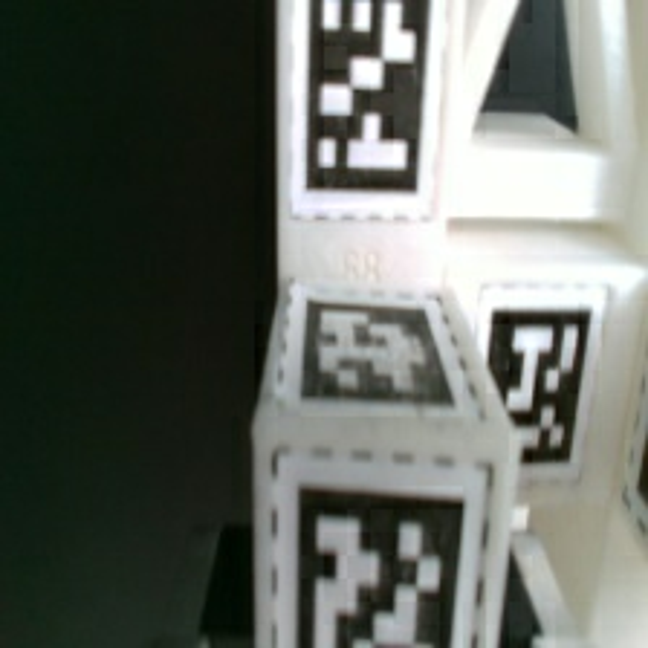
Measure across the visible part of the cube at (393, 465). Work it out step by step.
True span ≈ 3.2 cm
Edges: (256, 465), (516, 465)
Span in pixels = 516 - 256 = 260 px
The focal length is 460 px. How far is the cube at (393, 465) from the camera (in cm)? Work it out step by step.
Distance from the camera = focal length × true span / span in pixels = 460 × 3.2 / 260 = 5.7 cm
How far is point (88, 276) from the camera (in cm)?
18.4
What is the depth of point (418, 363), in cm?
6.3
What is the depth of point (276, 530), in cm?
5.7
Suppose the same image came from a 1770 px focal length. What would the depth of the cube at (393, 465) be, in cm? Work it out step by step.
Distance from the camera = focal length × true span / span in pixels = 1770 × 3.2 / 260 = 21.8 cm
